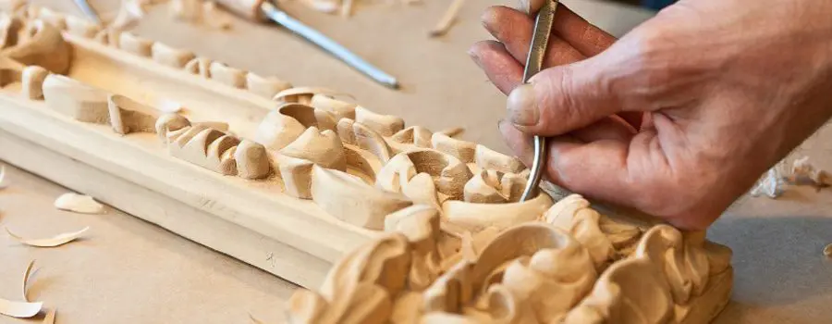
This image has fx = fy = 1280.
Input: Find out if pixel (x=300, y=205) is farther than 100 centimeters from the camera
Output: No.
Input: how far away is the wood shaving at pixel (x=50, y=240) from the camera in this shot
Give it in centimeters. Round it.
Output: Approximately 59 centimeters.
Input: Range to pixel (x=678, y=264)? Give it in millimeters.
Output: Approximately 516 millimeters.
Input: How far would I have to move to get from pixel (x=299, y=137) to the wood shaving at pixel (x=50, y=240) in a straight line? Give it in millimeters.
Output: Approximately 132 millimeters.
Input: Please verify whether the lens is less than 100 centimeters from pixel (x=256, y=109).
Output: Yes.
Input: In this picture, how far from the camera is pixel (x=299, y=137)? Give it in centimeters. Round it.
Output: Approximately 56 centimeters.
